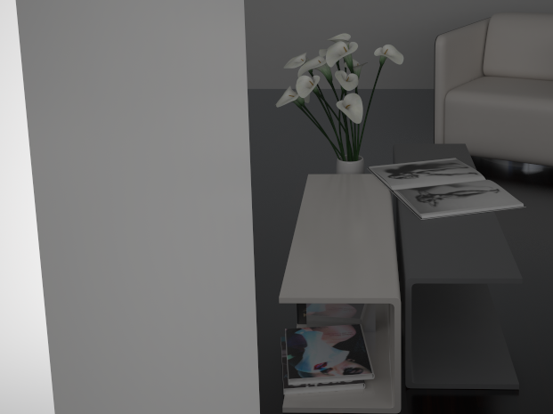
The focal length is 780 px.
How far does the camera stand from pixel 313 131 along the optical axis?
4.68m

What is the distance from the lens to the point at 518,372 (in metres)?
2.20

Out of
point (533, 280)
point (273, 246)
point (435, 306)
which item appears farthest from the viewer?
point (273, 246)

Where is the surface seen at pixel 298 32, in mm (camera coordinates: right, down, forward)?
(160, -1285, 5710)

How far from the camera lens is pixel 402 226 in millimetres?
2385

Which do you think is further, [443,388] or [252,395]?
[443,388]

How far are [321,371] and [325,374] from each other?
2cm

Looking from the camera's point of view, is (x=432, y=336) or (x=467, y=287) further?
(x=467, y=287)

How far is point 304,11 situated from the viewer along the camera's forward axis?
5.65 meters

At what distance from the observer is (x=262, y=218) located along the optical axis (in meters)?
3.37

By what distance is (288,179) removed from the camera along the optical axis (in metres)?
3.85

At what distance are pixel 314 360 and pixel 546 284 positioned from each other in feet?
3.08

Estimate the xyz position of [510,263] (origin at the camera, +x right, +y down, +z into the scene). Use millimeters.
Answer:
(623, 152, 2097)

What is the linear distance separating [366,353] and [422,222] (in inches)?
17.1

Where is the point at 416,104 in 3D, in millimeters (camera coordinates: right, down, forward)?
(948, -686, 5246)

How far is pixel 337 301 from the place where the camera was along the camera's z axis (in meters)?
1.97

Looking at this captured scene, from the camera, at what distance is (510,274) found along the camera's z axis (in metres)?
2.04

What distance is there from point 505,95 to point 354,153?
1080 millimetres

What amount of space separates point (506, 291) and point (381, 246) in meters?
0.64

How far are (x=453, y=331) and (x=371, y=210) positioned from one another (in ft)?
1.44

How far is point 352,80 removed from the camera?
279 centimetres

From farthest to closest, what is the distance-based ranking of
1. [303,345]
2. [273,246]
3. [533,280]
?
1. [273,246]
2. [533,280]
3. [303,345]

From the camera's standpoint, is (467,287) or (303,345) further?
(467,287)
